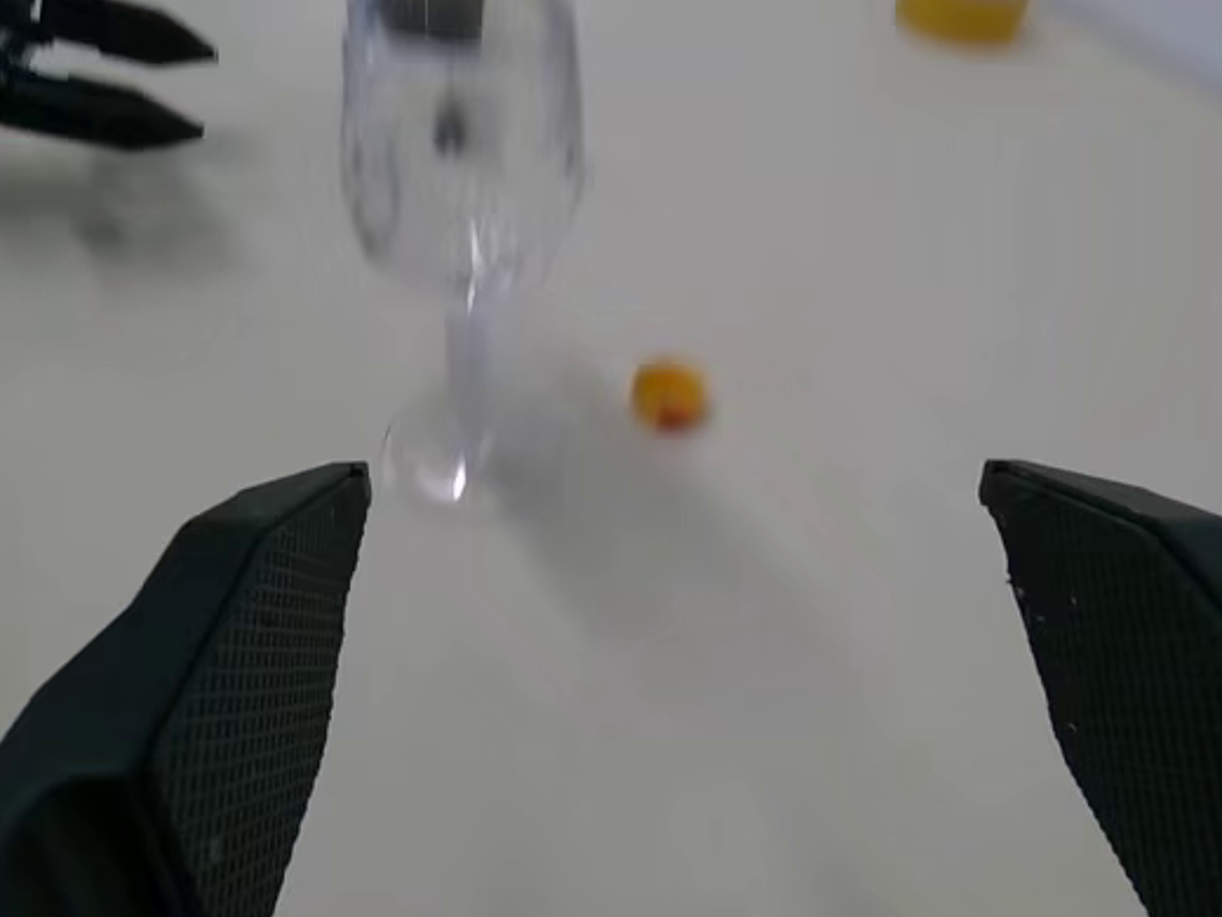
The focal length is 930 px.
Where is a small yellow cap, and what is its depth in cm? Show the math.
Position in the image: (663, 393)
Endpoints: (630, 396), (708, 396)
Span in pixels = 708 − 630 = 78 px
True span ≈ 3.1 cm
Depth = focal length × true span ÷ span in pixels = 930 × 3.1 ÷ 78 = 37.0 cm
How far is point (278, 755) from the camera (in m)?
0.074
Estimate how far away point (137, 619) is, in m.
0.065
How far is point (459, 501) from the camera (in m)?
0.345
